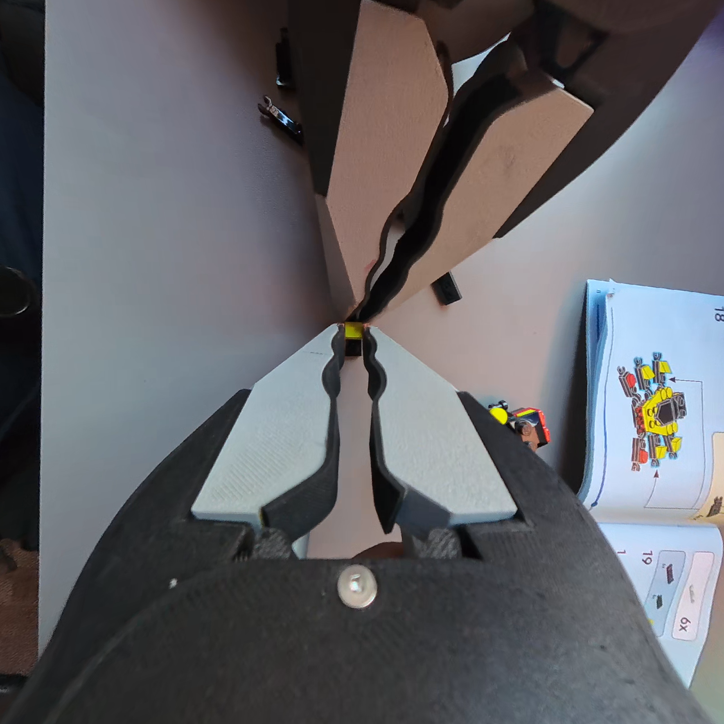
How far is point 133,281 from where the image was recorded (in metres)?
0.144

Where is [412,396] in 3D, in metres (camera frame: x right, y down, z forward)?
(0.014, 0.010, 0.094)

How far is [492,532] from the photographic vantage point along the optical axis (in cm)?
6.2

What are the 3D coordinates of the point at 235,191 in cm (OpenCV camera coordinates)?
(-5.6, -7.6, 14.6)

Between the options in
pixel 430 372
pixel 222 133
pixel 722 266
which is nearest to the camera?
pixel 430 372

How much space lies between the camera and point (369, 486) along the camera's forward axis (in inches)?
6.58

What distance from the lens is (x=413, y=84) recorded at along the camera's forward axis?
0.076 metres

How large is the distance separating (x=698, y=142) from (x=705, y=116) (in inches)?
0.50

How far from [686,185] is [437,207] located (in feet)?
0.538

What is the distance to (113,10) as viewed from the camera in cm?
13.3

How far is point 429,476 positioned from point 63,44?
21.5 centimetres

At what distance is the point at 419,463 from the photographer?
0.245 feet

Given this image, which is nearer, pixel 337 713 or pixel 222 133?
pixel 337 713

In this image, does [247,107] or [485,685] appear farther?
[247,107]

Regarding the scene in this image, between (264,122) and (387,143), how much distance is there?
3.62 inches

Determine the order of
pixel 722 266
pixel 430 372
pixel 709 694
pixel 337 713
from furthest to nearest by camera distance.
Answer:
pixel 709 694
pixel 722 266
pixel 430 372
pixel 337 713

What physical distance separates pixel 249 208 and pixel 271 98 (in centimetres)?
4.8

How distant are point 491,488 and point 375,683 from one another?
0.132 feet

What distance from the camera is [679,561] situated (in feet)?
0.614

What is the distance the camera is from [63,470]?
148 millimetres

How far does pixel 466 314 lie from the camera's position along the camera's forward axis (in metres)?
0.164

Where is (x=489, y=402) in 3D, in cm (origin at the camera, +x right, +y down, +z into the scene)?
(6.6, 2.1, 17.0)
